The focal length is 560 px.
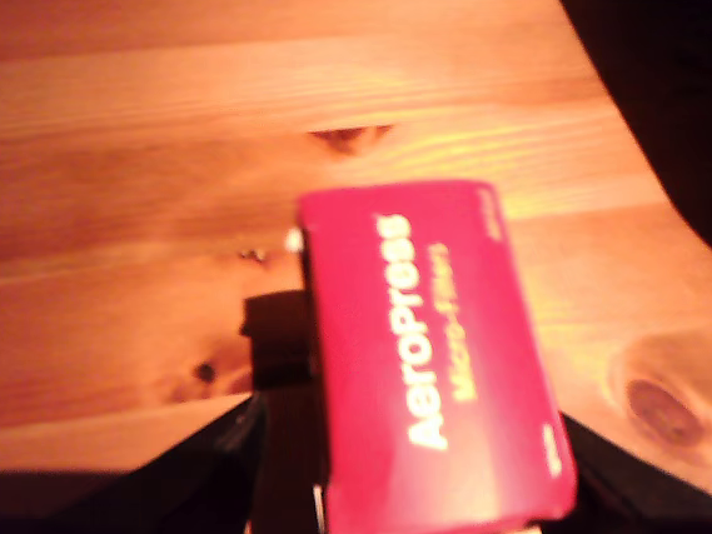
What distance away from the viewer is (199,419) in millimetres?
142

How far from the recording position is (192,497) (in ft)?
0.287

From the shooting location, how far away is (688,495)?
0.079 meters

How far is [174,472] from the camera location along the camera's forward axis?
91mm

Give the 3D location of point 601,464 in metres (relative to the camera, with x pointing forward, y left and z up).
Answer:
(0.089, -0.039, -0.031)

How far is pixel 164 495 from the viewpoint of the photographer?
0.274 ft

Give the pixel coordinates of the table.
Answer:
(110,168)

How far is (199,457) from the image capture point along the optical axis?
0.096 metres

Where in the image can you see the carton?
(429,365)

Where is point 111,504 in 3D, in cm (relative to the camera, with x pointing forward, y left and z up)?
(8.1, 3.5, -3.4)

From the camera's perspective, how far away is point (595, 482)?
85mm

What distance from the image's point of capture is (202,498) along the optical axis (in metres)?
0.091
